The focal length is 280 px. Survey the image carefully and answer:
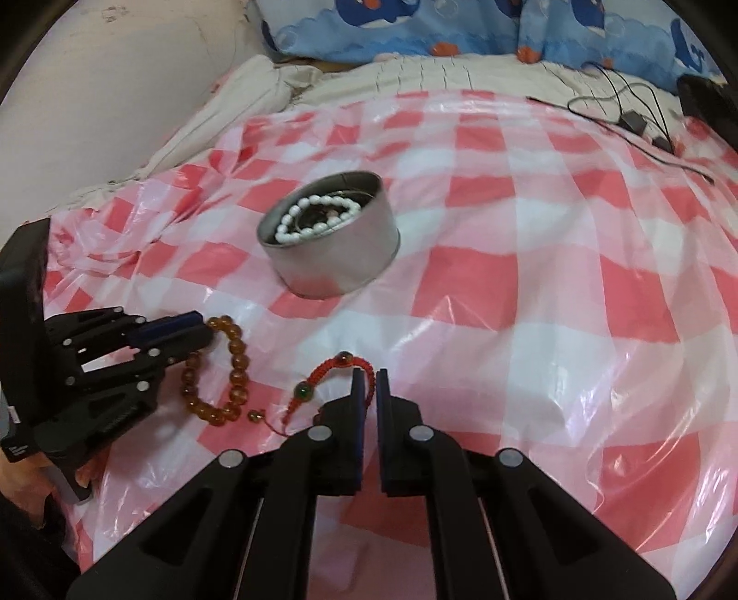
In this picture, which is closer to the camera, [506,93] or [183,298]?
[183,298]

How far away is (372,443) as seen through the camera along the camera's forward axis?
0.391 feet

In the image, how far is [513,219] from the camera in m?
0.166

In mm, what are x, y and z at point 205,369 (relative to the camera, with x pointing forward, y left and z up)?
(173, 115, -42)

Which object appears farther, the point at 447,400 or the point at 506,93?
the point at 506,93

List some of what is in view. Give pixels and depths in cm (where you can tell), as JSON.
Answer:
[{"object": "amber bracelet", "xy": [235, 379]}, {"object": "tin", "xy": [342, 268], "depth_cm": 17.7}, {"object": "sheet", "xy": [554, 300], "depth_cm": 12.1}, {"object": "red cord bracelet", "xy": [332, 369]}]

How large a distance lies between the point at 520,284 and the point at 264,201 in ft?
0.855

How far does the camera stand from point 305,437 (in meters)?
0.077

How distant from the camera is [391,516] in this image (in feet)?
0.317

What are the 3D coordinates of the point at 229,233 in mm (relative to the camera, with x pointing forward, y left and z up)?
(248, 138, 74)

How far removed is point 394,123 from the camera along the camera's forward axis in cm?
36.4

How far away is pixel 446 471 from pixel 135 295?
32.8 cm

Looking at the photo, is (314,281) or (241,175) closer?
(314,281)

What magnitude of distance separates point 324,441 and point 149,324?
0.526ft

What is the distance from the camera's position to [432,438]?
0.251 feet

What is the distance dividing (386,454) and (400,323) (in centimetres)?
8.2

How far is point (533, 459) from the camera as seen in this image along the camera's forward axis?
9.3 cm

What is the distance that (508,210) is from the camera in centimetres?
17.2
